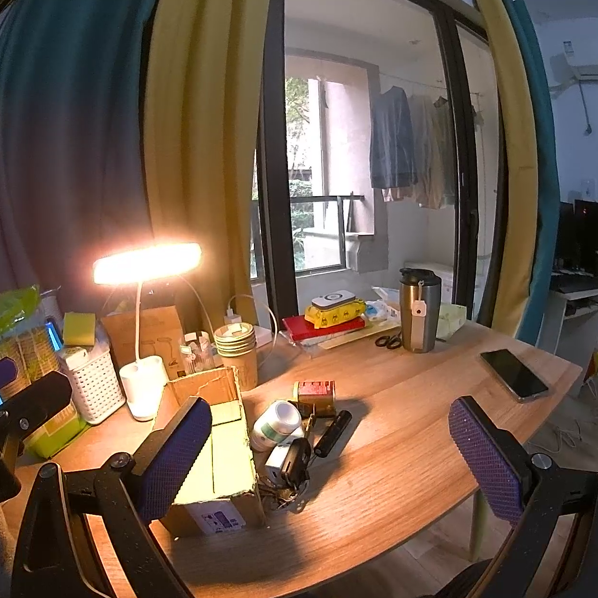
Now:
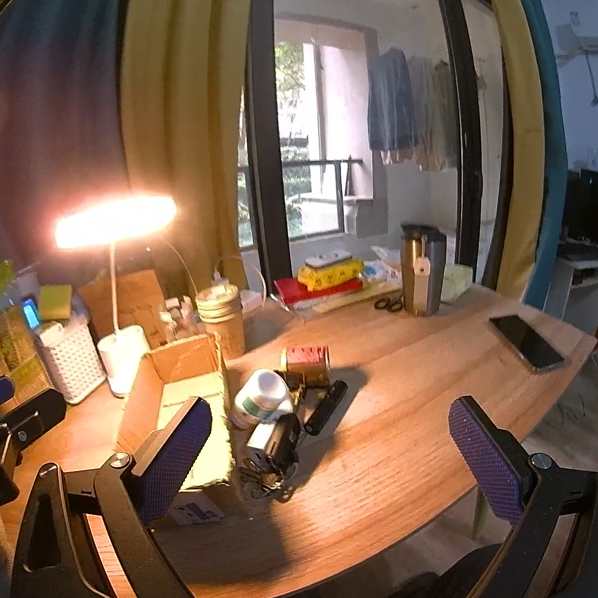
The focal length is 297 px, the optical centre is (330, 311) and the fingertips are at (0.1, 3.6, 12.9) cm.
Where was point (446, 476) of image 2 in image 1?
[437, 491]
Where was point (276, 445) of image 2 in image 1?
[291, 465]
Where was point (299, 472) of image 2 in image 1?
[310, 488]
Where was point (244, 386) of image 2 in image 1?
[263, 414]
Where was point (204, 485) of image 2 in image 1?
[232, 495]
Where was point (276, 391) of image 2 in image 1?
[291, 418]
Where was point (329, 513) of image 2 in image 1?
[336, 522]
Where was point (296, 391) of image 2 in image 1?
[307, 419]
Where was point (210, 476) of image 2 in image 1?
[237, 487]
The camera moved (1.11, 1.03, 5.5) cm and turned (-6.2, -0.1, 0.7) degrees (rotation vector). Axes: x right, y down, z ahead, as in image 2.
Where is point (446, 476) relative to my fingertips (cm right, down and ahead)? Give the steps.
Match in image 1: (437, 491)
Lens distortion: too large to triangulate
Depth by eye ≈ 25.3 cm
Right of the camera ≈ 11.9 cm
Down from the camera ≈ 16.8 cm
Offset = (right, down, depth) − fingertips = (11.9, 16.8, 25.3) − (0.1, 3.6, 12.9) = (11.8, 13.2, 12.4) cm
Would closing now pinch that exact spot? no
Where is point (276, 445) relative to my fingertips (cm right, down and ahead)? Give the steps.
Match in image 1: (291, 465)
Lens distortion: noticeable, but triangulation still works here
Corrected for the turn = (291, 465) rotated by (6.2, 0.1, -0.7) degrees = (295, 427)
Disparity in x = 295 − 276 = 19 px
Pixels from centre = 295 − 330 = -35 px
Depth = (focal length × move right − pixels from centre × move ahead) ÷ disparity = (297 × 1.11 − (-35) × 5.5) ÷ 19 = (329.67 − (-192.5)) ÷ 19 = 522.17 ÷ 19 = 27.5 cm
Right of the camera ≈ -5.4 cm
Down from the camera ≈ 13.6 cm
Offset = (right, down, depth) − fingertips = (-5.4, 13.6, 27.5) − (0.1, 3.6, 12.9) = (-5.5, 10.0, 14.6) cm
Would closing now pinch that exact spot? no
